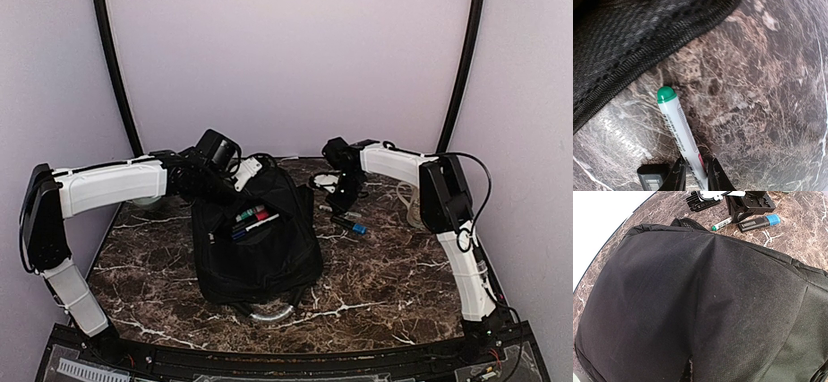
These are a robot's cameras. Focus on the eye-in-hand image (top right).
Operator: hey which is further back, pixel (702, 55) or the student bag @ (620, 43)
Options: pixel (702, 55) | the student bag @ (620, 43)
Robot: pixel (702, 55)
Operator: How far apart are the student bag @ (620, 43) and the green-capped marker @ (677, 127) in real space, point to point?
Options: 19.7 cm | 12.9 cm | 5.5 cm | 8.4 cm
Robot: 5.5 cm
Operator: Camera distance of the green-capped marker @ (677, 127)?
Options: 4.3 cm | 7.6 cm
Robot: 7.6 cm
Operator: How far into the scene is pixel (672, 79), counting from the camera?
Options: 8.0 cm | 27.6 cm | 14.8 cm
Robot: 8.0 cm
